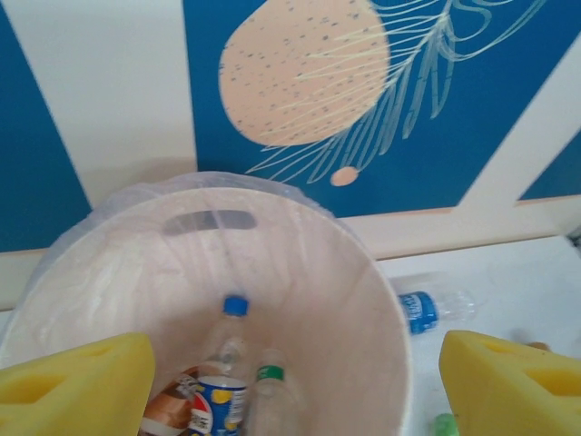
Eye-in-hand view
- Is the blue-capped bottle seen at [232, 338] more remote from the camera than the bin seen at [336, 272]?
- Yes
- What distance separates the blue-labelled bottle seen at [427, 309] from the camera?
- 21.1 inches.
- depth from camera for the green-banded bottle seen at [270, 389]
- It's about 18.5 inches away.
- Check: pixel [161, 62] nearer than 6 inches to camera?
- No
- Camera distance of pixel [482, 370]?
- Maybe 2.9 inches.
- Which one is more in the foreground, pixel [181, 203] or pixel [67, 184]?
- Pixel [181, 203] is nearer the lens.
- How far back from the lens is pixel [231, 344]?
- Estimated at 17.9 inches.
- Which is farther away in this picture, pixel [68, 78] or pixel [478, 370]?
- My answer is pixel [68, 78].
